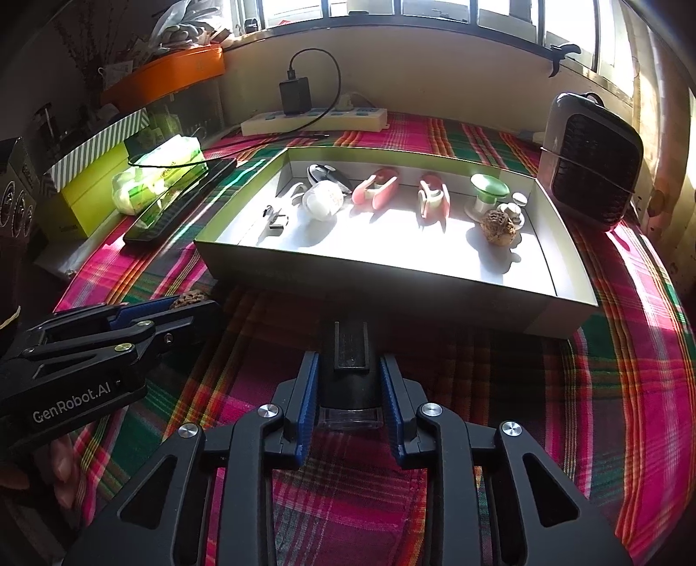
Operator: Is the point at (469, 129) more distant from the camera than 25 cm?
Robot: Yes
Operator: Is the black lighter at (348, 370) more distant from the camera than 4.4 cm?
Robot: Yes
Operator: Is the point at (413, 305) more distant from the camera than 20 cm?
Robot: No
